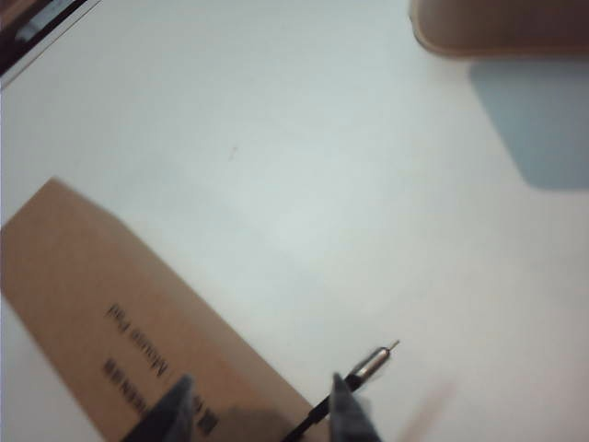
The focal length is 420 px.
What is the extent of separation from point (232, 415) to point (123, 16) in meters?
0.413

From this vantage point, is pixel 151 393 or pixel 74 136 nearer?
pixel 151 393

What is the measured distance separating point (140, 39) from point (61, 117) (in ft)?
0.351

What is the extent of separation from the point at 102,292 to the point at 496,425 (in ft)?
0.739

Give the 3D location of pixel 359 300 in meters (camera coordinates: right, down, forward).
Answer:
(0.036, 0.050, 0.267)

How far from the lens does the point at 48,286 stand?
24.2 centimetres

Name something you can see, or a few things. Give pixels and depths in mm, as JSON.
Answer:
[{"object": "cardboard box", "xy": [120, 323], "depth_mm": 222}]

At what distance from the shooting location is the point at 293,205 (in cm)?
30.5

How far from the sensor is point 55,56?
0.429 m

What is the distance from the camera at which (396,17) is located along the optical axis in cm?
35.6

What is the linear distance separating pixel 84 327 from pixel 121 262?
0.039 m

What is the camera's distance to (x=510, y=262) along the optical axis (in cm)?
25.6

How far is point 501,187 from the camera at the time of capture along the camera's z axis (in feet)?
0.909

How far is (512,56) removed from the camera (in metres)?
0.316

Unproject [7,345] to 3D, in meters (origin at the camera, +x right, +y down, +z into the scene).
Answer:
(-0.219, 0.092, 0.311)

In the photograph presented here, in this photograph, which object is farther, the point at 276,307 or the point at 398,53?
the point at 398,53

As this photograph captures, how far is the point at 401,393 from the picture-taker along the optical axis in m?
0.241

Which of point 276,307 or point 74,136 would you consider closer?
point 276,307
